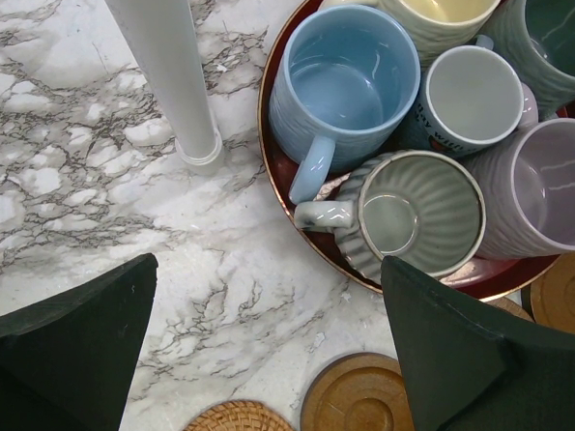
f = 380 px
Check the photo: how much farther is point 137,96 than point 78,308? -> About 22.6 cm
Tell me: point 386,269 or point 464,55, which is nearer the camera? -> Point 386,269
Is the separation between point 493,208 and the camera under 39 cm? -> Yep
